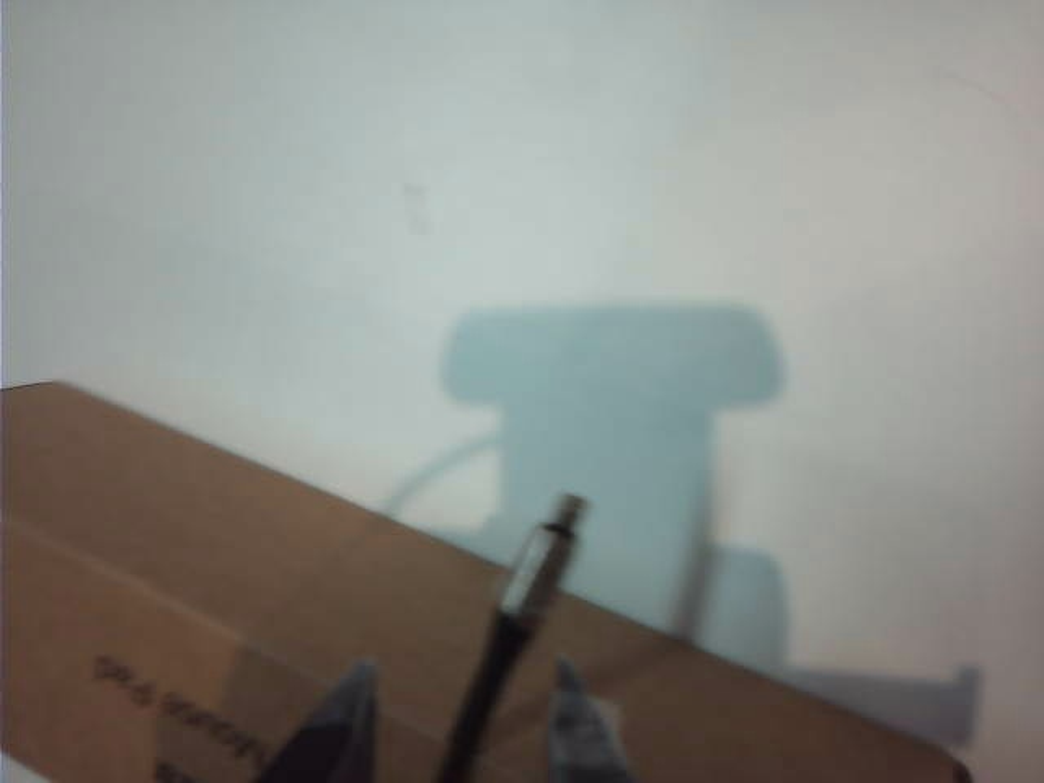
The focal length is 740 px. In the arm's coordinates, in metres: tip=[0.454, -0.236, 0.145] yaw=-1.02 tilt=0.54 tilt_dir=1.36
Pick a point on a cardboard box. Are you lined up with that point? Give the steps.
Cardboard box: at (190, 591)
Spot straight below the gripper: (663, 491)
Offset right in the image ≈ -0.090 m
Offset up in the image ≈ -0.019 m
Image right, in the arm's axes = (cos(yaw), sin(yaw)) = (cos(-1.02), sin(-1.02)) = (0.523, -0.852)
Image up, in the arm's axes = (-sin(yaw), cos(yaw)) = (0.852, 0.523)
Move = offset right × image right + offset up × image up = -0.090 × (0.523, -0.852) + (-0.019) × (0.852, 0.523) = (-0.063, 0.067) m
Goal = tip + move = (0.454, -0.236) + (-0.063, 0.067) = (0.391, -0.169) m
Distance to move = √((-0.063)² + 0.067²) = 0.092 m
Lined up (within 0.02 m)? 0.092 ≥ 0.02, so no
